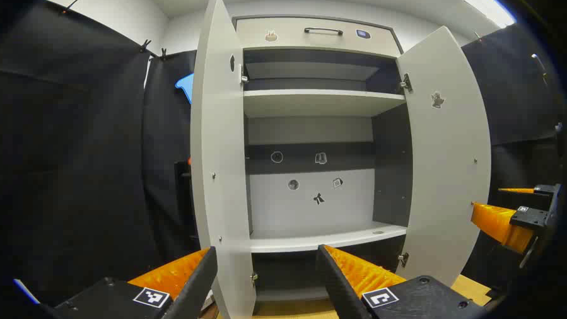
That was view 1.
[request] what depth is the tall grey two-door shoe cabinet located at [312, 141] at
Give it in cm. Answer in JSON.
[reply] {"estimate_cm": 71.4}
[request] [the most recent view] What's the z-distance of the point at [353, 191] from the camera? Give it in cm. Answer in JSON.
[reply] {"estimate_cm": 72.0}
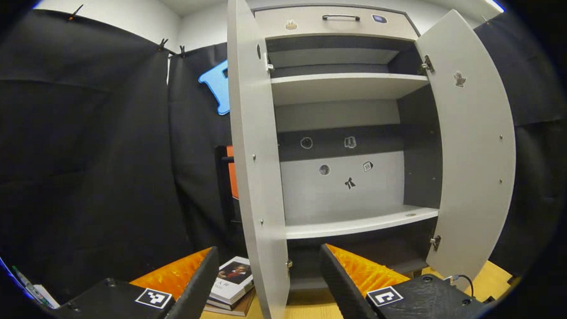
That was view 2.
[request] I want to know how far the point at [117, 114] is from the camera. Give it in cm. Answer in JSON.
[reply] {"estimate_cm": 54.1}
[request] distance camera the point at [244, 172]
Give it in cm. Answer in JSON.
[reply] {"estimate_cm": 22.8}
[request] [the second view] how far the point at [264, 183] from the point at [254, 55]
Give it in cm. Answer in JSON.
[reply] {"estimate_cm": 24.9}
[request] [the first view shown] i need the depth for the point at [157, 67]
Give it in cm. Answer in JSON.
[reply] {"estimate_cm": 78.5}
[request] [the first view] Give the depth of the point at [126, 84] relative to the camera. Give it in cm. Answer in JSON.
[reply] {"estimate_cm": 61.5}
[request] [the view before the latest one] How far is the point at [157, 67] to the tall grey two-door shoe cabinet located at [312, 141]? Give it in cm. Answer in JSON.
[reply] {"estimate_cm": 88.3}
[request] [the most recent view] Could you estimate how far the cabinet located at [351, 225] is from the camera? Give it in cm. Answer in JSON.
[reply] {"estimate_cm": 48.5}
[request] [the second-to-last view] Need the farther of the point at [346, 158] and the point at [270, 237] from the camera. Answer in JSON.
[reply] {"estimate": "point at [346, 158]"}
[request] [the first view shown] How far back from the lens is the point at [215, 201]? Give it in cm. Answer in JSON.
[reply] {"estimate_cm": 24.6}
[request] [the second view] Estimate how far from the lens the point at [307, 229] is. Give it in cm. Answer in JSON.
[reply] {"estimate_cm": 53.2}
